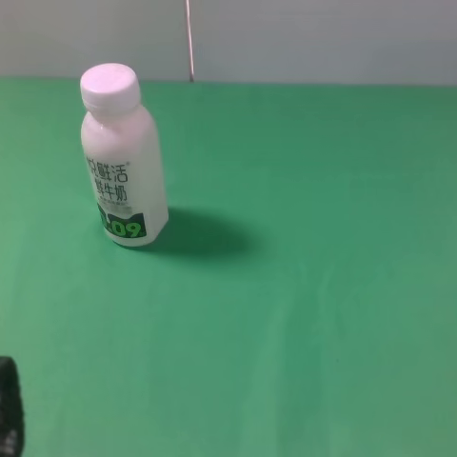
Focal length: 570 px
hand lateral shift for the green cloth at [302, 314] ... 6.3 cm to the right.
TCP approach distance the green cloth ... 28.9 cm.
